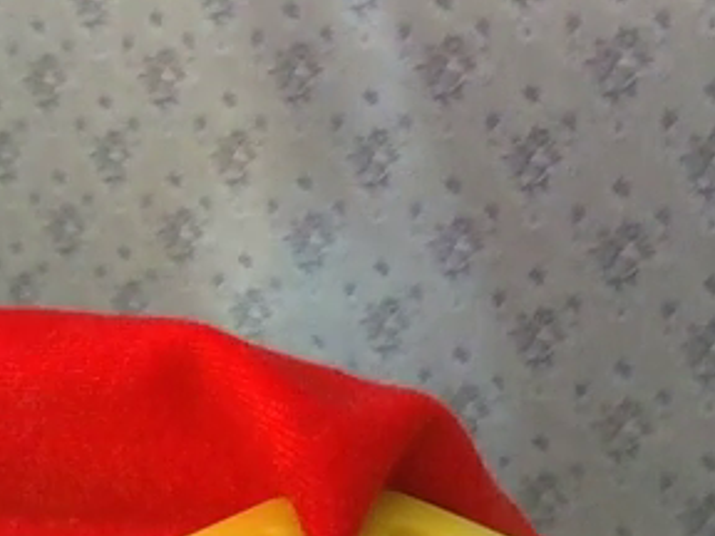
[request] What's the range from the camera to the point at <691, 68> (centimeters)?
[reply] 61.1cm.
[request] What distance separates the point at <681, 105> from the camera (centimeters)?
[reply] 62.1cm.
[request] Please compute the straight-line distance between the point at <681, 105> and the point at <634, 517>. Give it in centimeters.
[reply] 30.0cm.
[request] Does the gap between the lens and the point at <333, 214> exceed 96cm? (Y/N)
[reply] N.
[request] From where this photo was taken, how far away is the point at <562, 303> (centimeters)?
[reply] 69.2cm.
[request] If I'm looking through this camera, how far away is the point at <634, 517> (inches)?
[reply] 28.4in.
